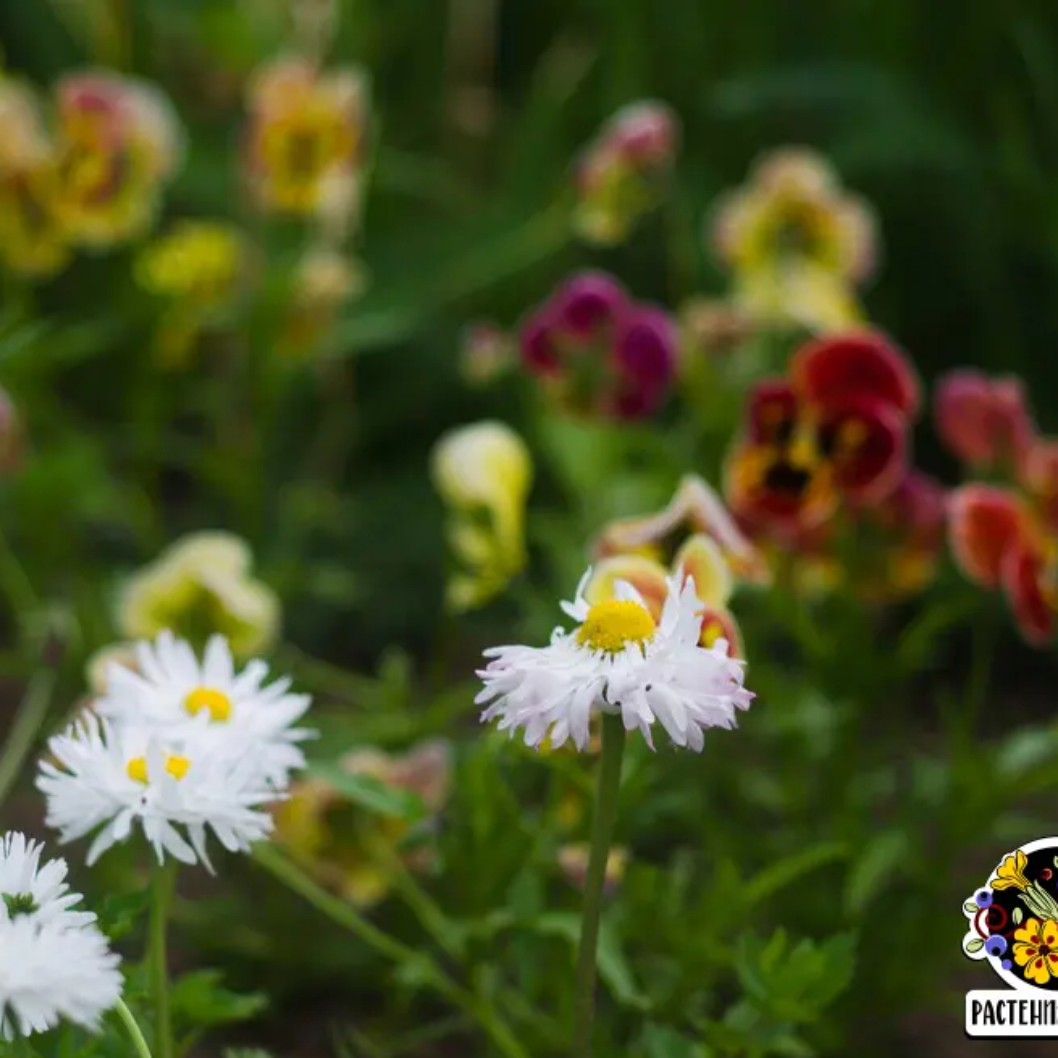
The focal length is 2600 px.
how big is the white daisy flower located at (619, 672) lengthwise 3.8cm.
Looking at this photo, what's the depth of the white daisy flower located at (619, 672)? 38.3cm.
